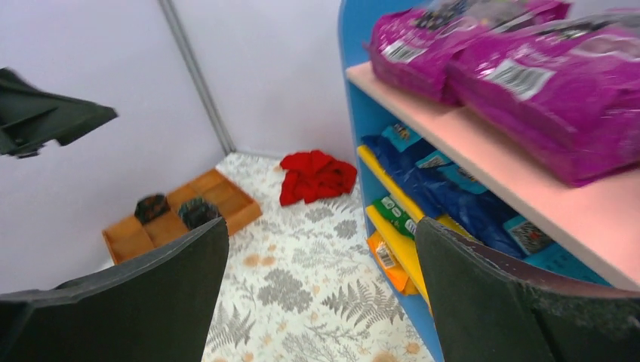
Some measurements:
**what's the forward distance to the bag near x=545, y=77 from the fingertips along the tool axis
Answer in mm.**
Approximately 103 mm.

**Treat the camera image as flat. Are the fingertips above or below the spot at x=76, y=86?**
Below.

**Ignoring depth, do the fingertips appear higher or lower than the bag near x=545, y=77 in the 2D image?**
Lower.

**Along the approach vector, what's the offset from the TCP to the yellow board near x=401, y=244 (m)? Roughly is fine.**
Approximately 0.18 m.

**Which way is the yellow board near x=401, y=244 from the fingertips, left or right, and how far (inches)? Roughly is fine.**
Right 5 in.

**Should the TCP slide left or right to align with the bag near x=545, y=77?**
Right.

